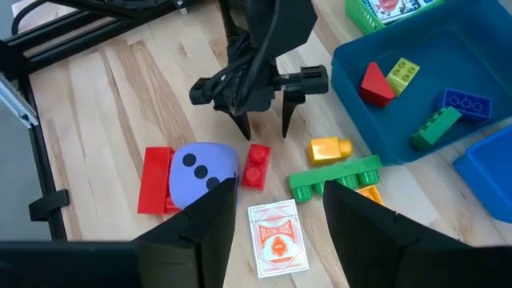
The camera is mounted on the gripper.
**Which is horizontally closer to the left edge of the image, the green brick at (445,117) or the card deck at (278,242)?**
the card deck

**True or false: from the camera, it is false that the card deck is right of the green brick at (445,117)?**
true

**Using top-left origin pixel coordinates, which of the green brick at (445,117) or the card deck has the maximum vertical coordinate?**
the card deck

